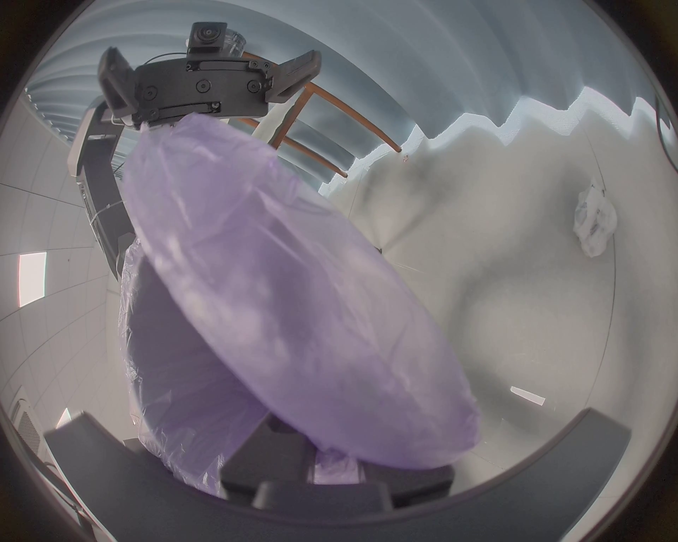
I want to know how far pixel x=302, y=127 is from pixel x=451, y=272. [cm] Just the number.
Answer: 76
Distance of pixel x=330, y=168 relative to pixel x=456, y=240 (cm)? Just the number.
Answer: 70
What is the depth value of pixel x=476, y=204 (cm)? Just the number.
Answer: 33
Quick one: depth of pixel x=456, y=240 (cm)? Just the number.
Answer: 36
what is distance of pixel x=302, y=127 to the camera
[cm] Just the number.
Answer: 62
